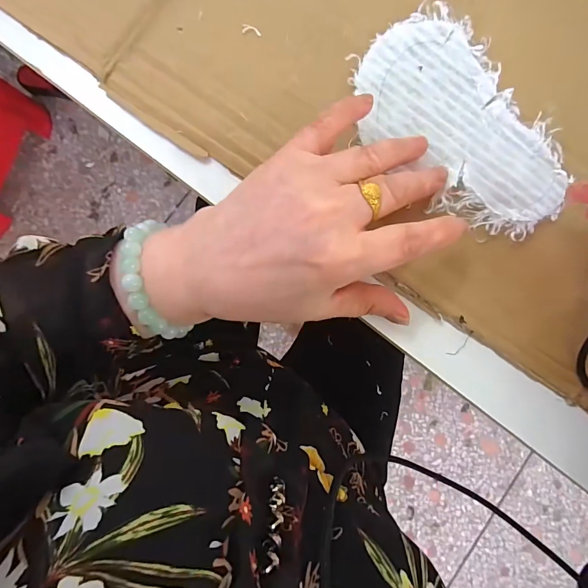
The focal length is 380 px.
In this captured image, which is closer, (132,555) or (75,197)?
(132,555)

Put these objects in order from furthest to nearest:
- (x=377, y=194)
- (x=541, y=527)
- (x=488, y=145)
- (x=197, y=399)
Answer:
(x=541, y=527) > (x=197, y=399) > (x=488, y=145) > (x=377, y=194)

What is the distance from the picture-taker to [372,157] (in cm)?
19.1

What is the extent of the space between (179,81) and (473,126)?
0.589 ft

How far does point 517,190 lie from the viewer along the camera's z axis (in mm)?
220

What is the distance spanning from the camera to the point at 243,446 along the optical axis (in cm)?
21.7

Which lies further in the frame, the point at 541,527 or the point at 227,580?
the point at 541,527

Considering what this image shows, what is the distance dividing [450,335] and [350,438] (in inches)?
5.94

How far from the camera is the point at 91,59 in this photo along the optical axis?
23.7 centimetres

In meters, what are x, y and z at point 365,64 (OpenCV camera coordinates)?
(0.044, -0.139, 0.228)

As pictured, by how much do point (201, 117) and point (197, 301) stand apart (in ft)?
0.37

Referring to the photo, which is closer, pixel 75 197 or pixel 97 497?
pixel 97 497

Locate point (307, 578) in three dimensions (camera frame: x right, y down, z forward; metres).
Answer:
(0.007, 0.138, 0.182)

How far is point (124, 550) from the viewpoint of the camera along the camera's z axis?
13.7cm

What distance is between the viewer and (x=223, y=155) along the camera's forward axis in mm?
232

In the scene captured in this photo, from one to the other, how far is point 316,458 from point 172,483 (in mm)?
131

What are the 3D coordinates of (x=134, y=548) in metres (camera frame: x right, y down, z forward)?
(-0.056, 0.091, 0.139)

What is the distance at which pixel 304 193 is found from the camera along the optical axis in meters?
0.18

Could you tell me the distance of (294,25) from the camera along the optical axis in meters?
0.23

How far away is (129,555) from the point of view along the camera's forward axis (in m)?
0.14

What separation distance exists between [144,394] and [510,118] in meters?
0.30

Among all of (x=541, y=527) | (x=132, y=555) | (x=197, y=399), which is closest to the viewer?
(x=132, y=555)

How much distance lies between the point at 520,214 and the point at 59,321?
268mm
